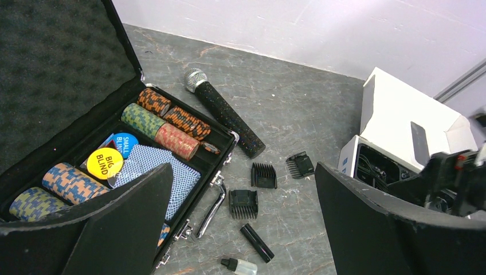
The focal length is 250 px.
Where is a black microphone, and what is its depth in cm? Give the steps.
Pixel: (198, 86)
Edges: (187, 71), (260, 152)
Apparent size = sqrt((260 - 187)^2 + (152 - 71)^2) = 109 px
True size: about 22.7 cm
Distance = focal length * true size / apparent size = 250 * 22.7 / 109 = 52.1 cm
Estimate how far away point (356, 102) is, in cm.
71.2
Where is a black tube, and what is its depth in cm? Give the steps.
Pixel: (263, 251)
Edges: (243, 226), (270, 259)
Apparent size = sqrt((270 - 243)^2 + (259 - 226)^2) = 43 px
True size: about 6.5 cm
Distance = focal length * true size / apparent size = 250 * 6.5 / 43 = 37.8 cm
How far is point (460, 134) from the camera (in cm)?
62.3
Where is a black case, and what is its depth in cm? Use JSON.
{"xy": [71, 74], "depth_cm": 36.1}
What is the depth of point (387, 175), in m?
0.53
